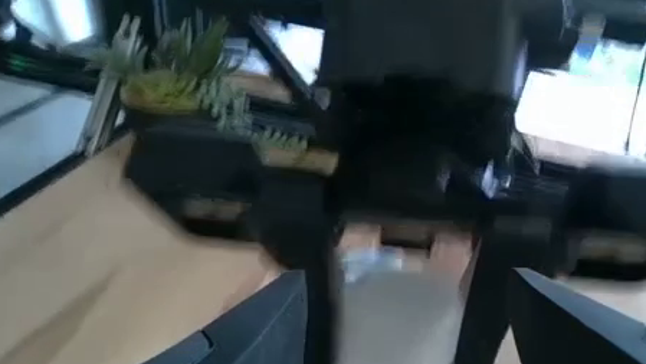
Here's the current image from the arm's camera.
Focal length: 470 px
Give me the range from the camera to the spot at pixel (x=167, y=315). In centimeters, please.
33.3 centimetres

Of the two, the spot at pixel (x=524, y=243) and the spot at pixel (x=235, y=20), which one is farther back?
the spot at pixel (x=235, y=20)

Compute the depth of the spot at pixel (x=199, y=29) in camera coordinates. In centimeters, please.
50.6 centimetres

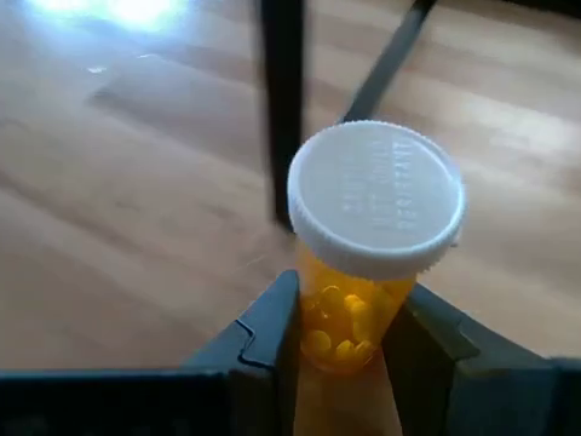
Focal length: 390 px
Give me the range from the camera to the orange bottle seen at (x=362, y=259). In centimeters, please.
5.3 centimetres

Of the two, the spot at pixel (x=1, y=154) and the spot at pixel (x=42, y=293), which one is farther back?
the spot at pixel (x=1, y=154)

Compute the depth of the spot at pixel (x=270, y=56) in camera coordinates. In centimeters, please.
8.1 centimetres

